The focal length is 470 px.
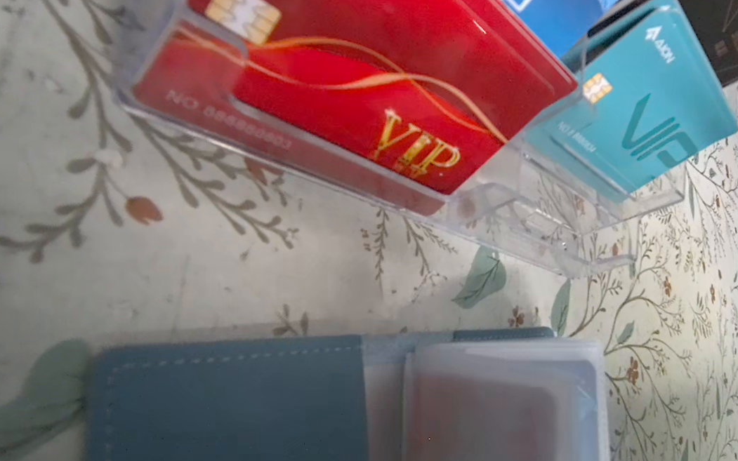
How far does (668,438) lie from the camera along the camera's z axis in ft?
0.903

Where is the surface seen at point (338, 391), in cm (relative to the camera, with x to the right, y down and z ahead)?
(-0.7, 3.9, 12.5)

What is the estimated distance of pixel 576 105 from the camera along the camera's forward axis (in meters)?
0.137

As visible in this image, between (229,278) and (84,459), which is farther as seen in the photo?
(229,278)

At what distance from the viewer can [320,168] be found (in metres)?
0.130

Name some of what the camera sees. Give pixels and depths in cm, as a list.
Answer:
- card holder [226, 431]: 10.9 cm

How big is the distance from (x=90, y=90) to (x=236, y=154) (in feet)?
0.094

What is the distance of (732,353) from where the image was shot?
0.406 meters

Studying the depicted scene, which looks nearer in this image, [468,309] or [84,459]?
[84,459]

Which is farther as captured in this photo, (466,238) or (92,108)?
(466,238)

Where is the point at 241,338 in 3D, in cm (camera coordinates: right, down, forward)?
(-2.8, 2.4, 11.6)

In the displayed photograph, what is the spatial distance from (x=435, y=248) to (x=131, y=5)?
98mm

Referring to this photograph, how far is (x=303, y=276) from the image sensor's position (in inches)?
5.05

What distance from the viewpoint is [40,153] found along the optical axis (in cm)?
10.1

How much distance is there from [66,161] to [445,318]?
107 millimetres

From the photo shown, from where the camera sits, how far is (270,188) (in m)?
0.127

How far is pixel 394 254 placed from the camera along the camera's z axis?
149 mm

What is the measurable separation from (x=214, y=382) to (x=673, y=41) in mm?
151
